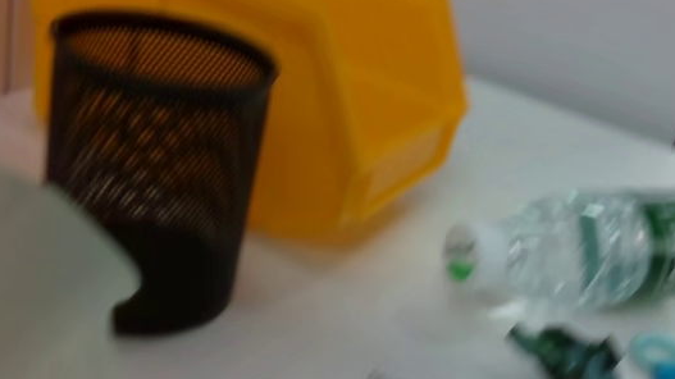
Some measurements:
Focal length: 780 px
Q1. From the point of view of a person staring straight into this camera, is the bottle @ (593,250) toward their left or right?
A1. left

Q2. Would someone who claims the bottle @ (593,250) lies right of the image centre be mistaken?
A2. no

